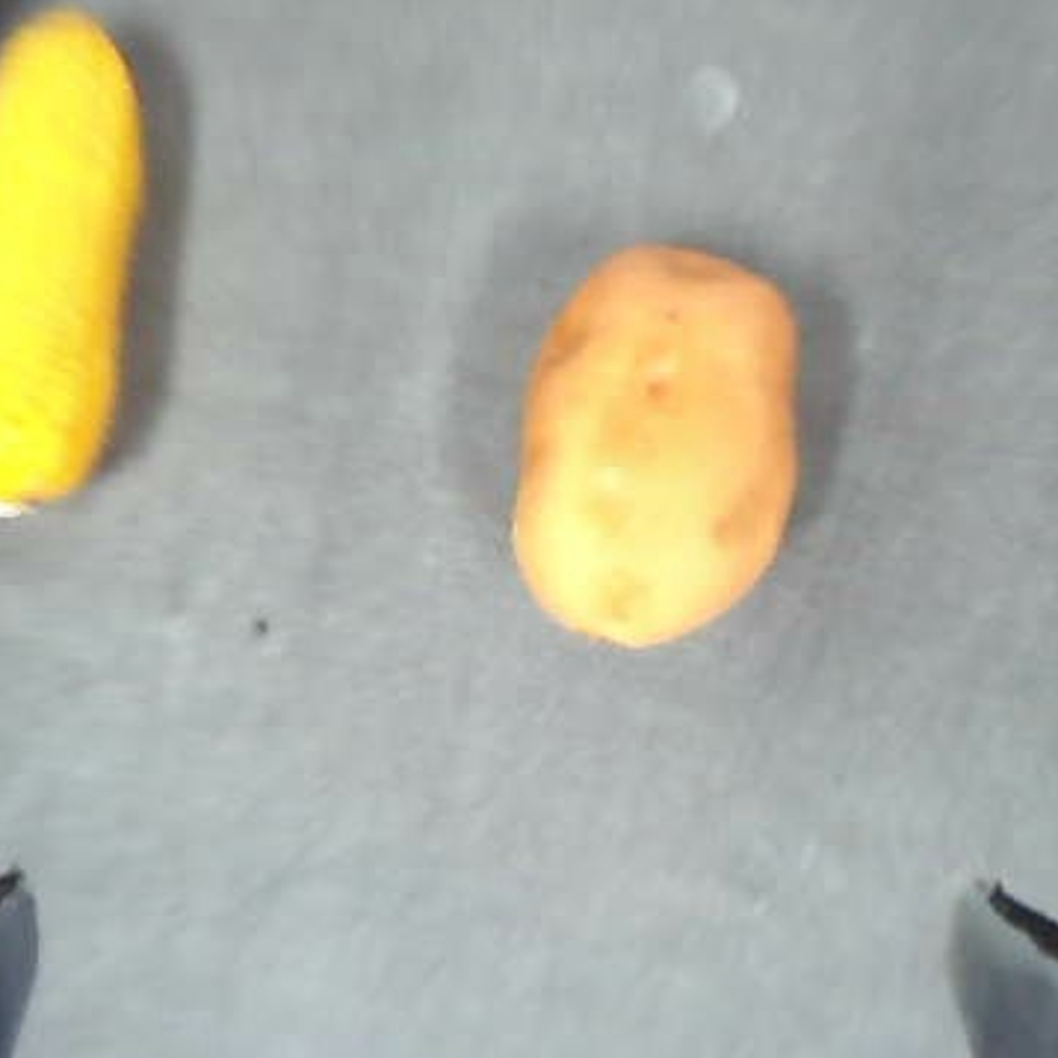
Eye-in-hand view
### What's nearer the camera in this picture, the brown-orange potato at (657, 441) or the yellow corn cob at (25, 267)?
The brown-orange potato.

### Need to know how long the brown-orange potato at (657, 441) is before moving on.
Approx. 3.5 inches.

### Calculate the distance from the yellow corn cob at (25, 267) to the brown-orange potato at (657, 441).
Approx. 6.5 inches.

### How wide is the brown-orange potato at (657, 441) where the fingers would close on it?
Approx. 2.4 inches.

